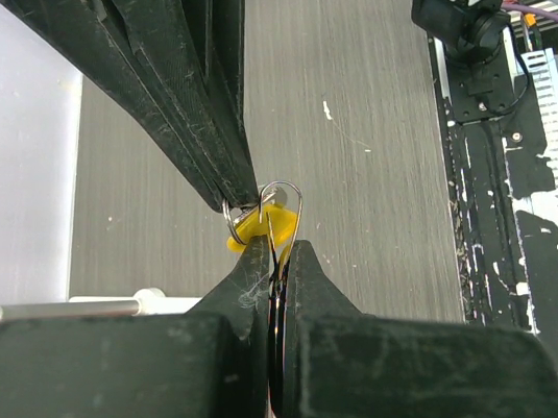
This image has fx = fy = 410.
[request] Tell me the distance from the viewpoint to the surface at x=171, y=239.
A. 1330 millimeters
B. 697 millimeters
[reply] B
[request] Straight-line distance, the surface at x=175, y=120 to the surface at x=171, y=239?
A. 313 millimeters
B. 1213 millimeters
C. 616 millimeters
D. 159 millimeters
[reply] C
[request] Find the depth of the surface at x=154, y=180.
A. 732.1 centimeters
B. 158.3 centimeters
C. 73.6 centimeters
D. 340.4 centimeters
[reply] C
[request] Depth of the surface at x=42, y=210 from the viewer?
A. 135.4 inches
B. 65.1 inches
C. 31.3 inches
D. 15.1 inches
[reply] C
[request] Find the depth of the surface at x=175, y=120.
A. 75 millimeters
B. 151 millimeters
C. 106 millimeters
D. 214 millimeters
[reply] C
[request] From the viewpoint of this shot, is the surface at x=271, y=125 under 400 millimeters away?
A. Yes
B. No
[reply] B
